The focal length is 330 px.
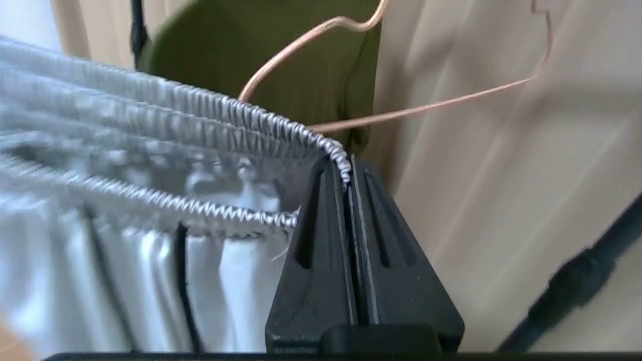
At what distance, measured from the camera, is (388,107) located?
61.1 cm

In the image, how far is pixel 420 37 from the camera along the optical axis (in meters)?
0.524

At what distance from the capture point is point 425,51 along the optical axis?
0.533 metres

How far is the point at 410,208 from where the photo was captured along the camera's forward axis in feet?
2.238

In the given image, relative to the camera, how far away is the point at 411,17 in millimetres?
512
